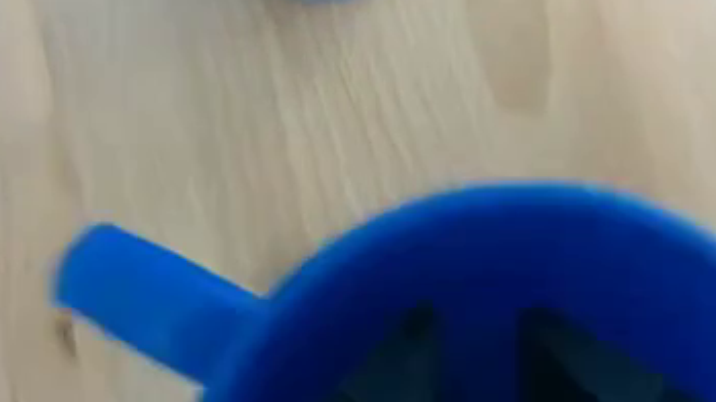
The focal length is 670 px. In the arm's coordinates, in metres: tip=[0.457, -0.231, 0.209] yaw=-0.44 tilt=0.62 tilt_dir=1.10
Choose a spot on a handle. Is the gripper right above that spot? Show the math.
Handle: at (171, 308)
Going straight down, the gripper lands at: (464, 352)
Error right in the image: about -0.048 m
Error up in the image: about 0.002 m
Image right, in the arm's axes = (cos(yaw), sin(yaw)) = (cos(-0.44), sin(-0.44)) = (0.905, -0.426)
Image up, in the arm's axes = (-sin(yaw), cos(yaw)) = (0.426, 0.905)
Move = error right * image right + error up * image up = -0.048 * (0.905, -0.426) + 0.002 * (0.426, 0.905) = (-0.043, 0.022) m
Target = tip + move = (0.457, -0.231) + (-0.043, 0.022) = (0.414, -0.209) m
Distance to move = sqrt((-0.043)^2 + 0.022^2) = 0.048 m
Lined up (within 0.02 m)? 0.048 >= 0.02, so no
